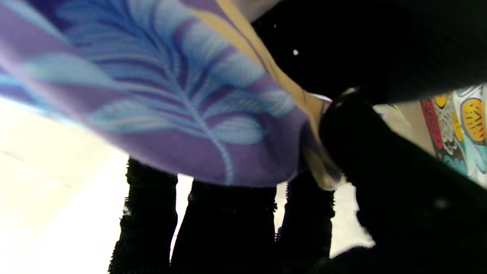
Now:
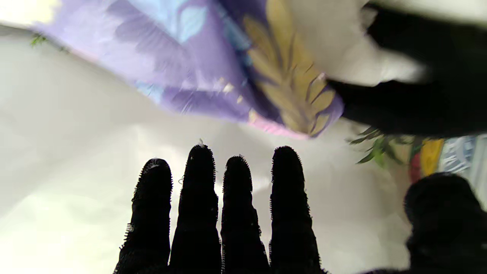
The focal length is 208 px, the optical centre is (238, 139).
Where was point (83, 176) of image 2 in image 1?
[103, 189]
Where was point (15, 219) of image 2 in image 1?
[56, 241]
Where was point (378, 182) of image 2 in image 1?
[389, 124]
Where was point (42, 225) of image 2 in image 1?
[82, 240]
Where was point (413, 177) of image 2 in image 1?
[425, 110]
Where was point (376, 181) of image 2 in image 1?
[387, 123]
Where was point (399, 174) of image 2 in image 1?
[410, 110]
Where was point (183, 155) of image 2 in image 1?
hidden
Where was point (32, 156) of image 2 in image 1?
[50, 184]
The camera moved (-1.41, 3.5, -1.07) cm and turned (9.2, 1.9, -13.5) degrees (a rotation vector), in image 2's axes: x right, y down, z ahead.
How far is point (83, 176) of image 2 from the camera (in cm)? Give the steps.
In image 1: (103, 189)
Lens distortion: small
With the camera's turn undone = (103, 189) rotated by (-9.2, -1.9, 13.5) degrees = (75, 191)
Disparity in y = 191 - 176 = 15 px
Pixels from centre = 191 - 139 = 52 px
Depth = (focal length * move down - pixels from centre * move ahead) / disparity = (208 * 3.5 - 52 * (-1.07)) / 15 = (728 - (-55.64)) / 15 = 783.64 / 15 = 52.2 cm
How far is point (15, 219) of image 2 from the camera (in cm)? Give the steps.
In image 1: (56, 241)
Lens distortion: too large to triangulate
Depth by eye ≈ 47.8 cm
